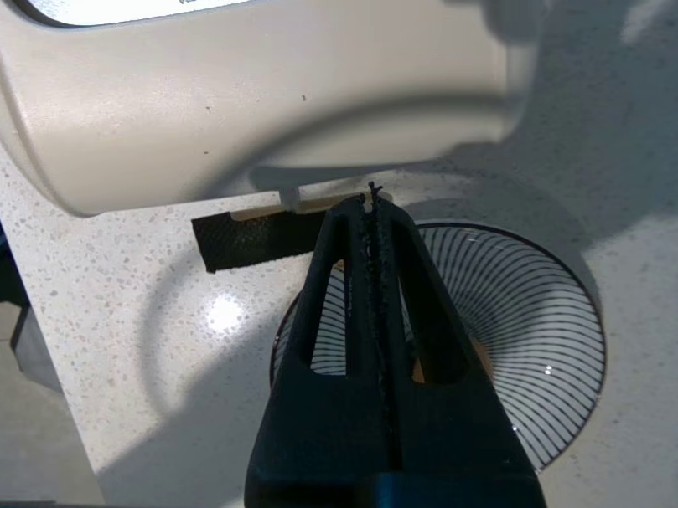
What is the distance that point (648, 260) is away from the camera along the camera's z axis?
31.3 cm

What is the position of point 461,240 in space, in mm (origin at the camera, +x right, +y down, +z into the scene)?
(57, -7, 258)

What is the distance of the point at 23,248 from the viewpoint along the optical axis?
0.994 ft

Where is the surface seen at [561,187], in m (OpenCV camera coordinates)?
(0.120, -0.036, 0.297)

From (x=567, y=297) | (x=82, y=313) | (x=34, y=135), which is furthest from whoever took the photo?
(x=82, y=313)

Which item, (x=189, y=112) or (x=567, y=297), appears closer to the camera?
(x=189, y=112)

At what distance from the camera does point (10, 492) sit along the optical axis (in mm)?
1531

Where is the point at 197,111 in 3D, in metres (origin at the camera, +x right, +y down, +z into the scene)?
(-0.030, -0.030, 0.112)

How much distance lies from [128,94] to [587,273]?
0.277 metres

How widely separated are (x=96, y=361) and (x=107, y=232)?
9.0 centimetres

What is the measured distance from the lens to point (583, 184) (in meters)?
0.297

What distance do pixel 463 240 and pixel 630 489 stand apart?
24.6 cm

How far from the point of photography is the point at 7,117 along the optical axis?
0.109m

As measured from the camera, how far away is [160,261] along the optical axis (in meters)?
0.301

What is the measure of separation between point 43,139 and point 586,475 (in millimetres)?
384

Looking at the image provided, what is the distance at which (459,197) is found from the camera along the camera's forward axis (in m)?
0.297

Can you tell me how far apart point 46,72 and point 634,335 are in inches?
13.14

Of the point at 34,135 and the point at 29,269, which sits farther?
the point at 29,269

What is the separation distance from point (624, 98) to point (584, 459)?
23.0cm

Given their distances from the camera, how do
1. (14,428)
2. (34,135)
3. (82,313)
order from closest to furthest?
1. (34,135)
2. (82,313)
3. (14,428)

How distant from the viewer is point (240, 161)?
0.398ft

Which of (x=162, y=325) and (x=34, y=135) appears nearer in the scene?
(x=34, y=135)

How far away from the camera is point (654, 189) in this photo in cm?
29.9
